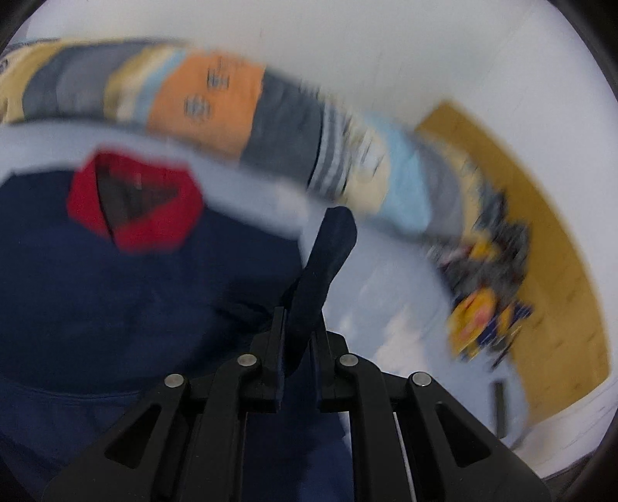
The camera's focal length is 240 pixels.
Input: Please report the distance between the lens and the navy garment at (127, 293). Use centimetres. Round it.
Output: 18
Input: How far does the camera sit from the point at (300, 236) in centimetres? Round it.
Output: 36
Input: How far from the camera would you say the point at (277, 61) is in centimetres? Round it.
Output: 63
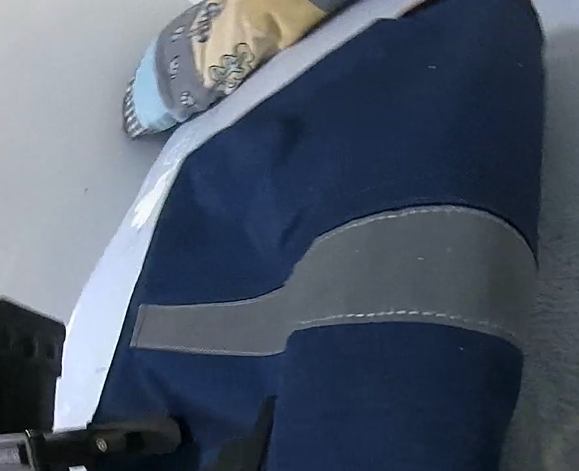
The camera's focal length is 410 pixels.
Input: Please report the distance between the lens and the point at (84, 220). Use centimetres. Round it.
Output: 86
Input: How far does the camera sit from the point at (554, 77) in centimetres? Round it.
Output: 17
Input: How far from the camera would you say the point at (272, 89) is in centimetres? Round it.
Output: 52
